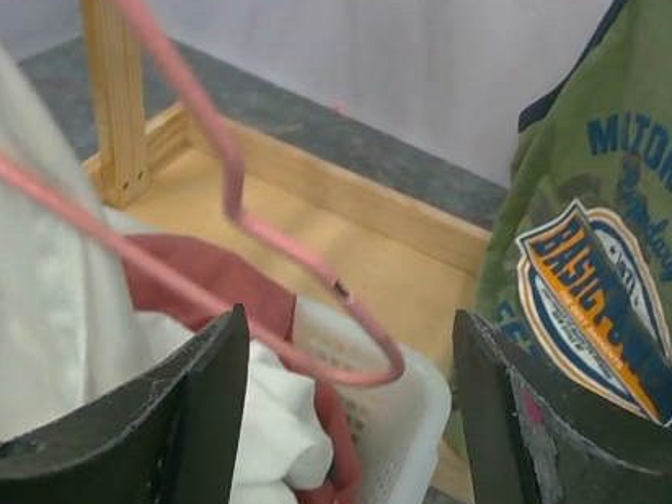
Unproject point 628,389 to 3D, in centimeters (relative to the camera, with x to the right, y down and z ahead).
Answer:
(19.5, 9.1, 41.8)

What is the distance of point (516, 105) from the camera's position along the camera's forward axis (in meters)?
0.705

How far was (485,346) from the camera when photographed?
117mm

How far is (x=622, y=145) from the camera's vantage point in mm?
433

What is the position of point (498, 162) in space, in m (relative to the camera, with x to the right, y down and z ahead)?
(0.194, -0.107, 0.754)

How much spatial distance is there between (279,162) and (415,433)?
0.357 meters

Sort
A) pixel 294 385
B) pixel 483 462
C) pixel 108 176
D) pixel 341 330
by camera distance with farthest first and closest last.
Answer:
pixel 108 176 > pixel 341 330 > pixel 294 385 > pixel 483 462

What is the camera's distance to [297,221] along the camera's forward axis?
64.9 centimetres

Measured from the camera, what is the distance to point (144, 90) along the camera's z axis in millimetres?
789

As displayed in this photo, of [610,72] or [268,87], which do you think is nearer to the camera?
[610,72]

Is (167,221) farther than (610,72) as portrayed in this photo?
Yes

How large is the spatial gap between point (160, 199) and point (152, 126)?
0.076 metres

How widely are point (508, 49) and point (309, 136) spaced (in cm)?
24.9

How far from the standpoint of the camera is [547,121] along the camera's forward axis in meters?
0.488

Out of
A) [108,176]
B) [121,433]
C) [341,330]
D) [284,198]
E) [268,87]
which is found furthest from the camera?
[268,87]

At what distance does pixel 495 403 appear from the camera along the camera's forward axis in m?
0.106

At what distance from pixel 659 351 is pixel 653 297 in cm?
3.4

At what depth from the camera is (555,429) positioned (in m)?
0.080

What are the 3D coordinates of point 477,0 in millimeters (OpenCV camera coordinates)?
(150, -266, 663)

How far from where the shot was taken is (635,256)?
0.406 metres

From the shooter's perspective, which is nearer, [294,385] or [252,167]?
[294,385]

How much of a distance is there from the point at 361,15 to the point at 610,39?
0.371 m

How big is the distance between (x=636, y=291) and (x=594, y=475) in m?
0.381
